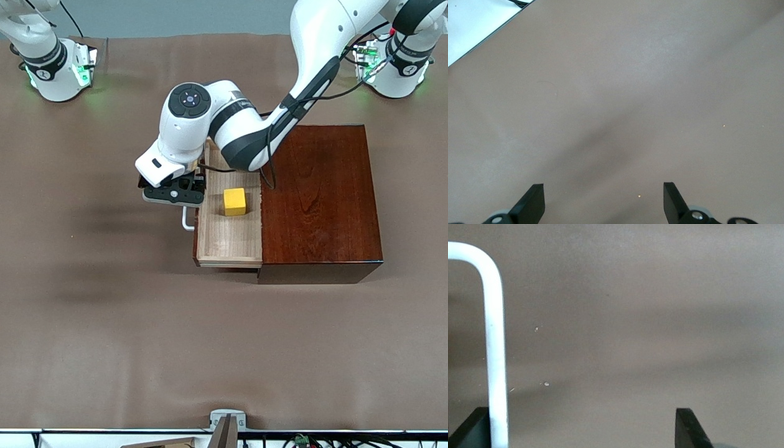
[INFO] side shift to align with the handle bar at [494, 355]: 34 mm left
[INFO] Wrist camera up/down from the gripper axis toward the handle bar at [494, 355]: up
